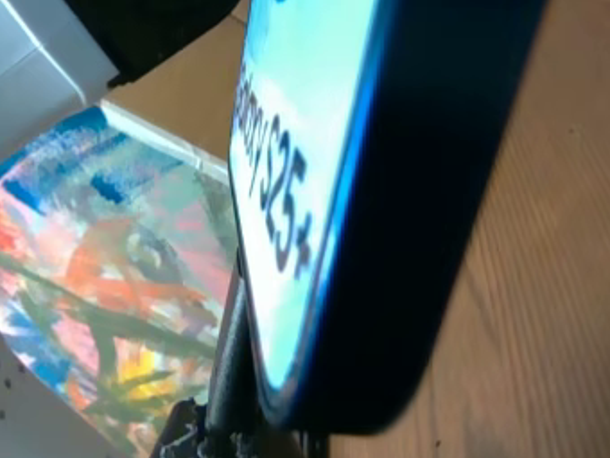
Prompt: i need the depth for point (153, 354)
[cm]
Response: 121.5 centimetres

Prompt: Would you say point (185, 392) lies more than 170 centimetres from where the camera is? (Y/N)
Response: N

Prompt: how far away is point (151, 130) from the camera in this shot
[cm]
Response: 83.7 centimetres

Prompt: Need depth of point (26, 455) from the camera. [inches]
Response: 12.6 inches

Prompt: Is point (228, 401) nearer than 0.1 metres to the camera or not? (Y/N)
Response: Y

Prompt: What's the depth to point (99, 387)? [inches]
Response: 51.5 inches

